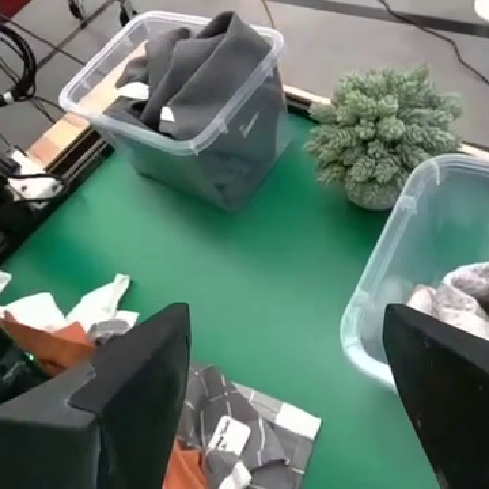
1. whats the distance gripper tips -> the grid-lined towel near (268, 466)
0.341 metres
